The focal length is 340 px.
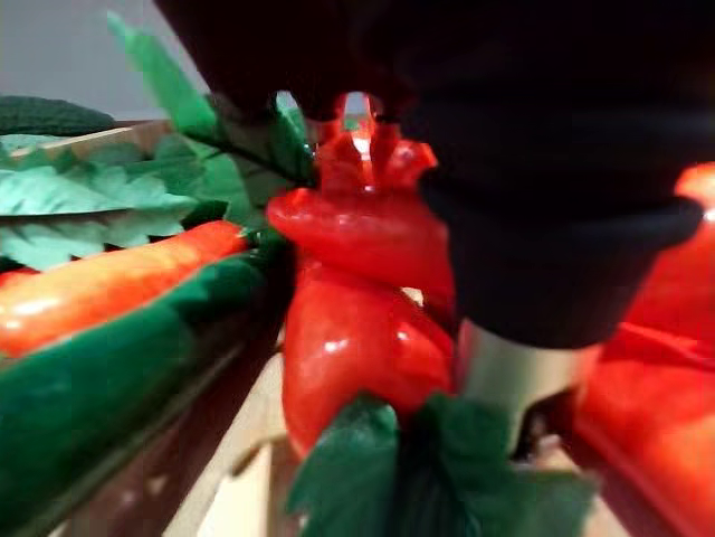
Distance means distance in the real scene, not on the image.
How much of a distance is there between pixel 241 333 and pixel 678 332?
13.4 centimetres

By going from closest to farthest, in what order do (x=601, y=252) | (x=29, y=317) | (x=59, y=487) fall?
(x=601, y=252)
(x=59, y=487)
(x=29, y=317)

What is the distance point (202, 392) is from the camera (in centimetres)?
11.5

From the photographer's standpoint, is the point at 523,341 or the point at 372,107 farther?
the point at 372,107

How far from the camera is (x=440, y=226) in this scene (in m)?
0.094

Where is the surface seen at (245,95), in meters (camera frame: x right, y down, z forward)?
(-0.035, -0.053, 0.098)

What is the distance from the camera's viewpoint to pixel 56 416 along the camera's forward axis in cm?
7.8

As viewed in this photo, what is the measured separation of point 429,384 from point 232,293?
0.079 metres

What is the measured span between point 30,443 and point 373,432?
76mm

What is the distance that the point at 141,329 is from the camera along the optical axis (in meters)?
0.098

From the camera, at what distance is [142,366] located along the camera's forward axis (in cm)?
9.4

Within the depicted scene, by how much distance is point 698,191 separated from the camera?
68 mm

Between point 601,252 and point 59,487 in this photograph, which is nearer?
point 601,252

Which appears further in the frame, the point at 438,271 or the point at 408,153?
the point at 408,153

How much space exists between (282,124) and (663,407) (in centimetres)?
14.9

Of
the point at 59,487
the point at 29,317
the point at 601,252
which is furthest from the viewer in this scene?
the point at 29,317

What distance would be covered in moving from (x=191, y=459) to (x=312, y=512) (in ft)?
0.179

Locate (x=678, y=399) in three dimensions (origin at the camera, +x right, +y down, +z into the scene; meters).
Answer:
(0.085, 0.033, 0.092)

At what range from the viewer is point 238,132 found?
12.2 centimetres

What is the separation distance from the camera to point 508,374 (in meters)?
0.072

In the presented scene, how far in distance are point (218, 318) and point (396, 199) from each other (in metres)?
0.072

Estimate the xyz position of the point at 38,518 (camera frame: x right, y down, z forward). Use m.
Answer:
(-0.070, 0.051, 0.070)

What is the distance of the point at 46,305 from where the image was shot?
0.114m
